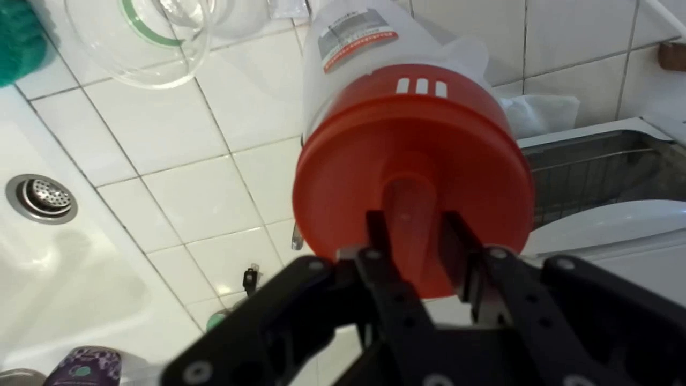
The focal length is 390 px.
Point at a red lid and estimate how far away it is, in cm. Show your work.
Position in the image: (410, 154)
Endpoints: (313, 134), (531, 222)
Span in the image = √((531 − 313)² + (222 − 134)²) = 235 px
Actual span ≈ 10.6 cm
Depth = focal length × actual span / span in the image = 390 × 10.6 / 235 = 17.6 cm
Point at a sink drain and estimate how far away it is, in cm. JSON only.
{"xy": [39, 197], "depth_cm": 71.2}
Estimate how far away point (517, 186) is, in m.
0.168
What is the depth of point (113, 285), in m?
0.701
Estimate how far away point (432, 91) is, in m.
0.164
